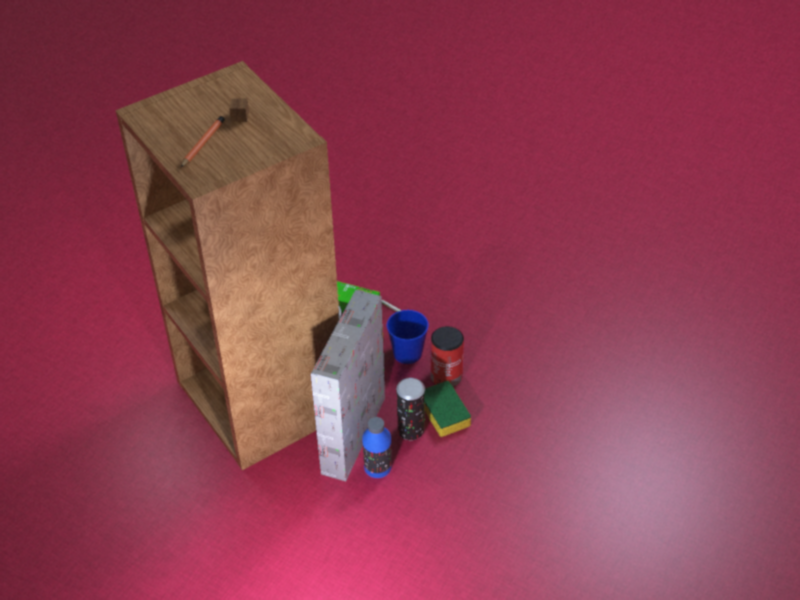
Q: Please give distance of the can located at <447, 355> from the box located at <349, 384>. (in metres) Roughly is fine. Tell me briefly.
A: 0.3 metres
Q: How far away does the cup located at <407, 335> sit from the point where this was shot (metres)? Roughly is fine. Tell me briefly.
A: About 2.5 metres from the camera.
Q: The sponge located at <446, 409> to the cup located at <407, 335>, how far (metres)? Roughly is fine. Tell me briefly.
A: Best guess: 0.2 metres.
